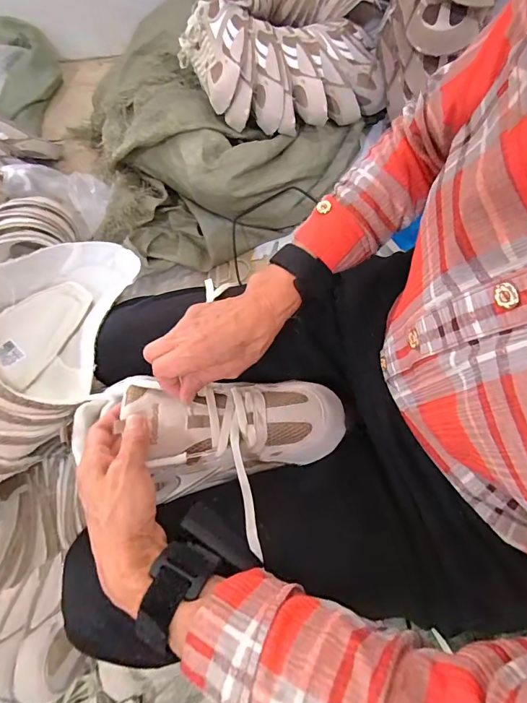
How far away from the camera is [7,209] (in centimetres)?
77.8

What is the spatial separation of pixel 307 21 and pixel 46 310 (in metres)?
0.802

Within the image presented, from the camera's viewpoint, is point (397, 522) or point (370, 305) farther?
point (370, 305)

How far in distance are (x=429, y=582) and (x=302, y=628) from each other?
167mm

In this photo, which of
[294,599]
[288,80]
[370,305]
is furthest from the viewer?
[288,80]

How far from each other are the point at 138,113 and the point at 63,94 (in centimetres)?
49.9

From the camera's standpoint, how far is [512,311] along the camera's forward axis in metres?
0.190

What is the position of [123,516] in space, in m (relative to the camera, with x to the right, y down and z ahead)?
(-0.093, 0.104, 0.305)

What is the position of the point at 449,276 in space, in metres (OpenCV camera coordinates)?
(0.101, -0.043, 0.216)

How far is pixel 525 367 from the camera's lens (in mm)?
179

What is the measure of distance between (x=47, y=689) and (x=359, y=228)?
651 millimetres

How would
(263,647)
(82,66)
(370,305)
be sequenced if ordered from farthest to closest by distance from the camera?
(82,66) > (370,305) > (263,647)

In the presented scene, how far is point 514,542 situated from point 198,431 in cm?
25.3

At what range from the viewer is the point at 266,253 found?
91.6cm

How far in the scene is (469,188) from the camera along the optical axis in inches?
7.69

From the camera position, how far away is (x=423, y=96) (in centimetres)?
29.1

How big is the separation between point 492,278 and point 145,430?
281mm

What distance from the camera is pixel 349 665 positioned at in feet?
0.818

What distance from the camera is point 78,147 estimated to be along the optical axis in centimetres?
99.8

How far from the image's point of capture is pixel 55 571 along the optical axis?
62.6 centimetres

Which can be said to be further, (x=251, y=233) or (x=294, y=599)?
(x=251, y=233)

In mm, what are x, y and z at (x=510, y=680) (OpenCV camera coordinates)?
(113, 144, 213)

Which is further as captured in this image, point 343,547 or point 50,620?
point 50,620
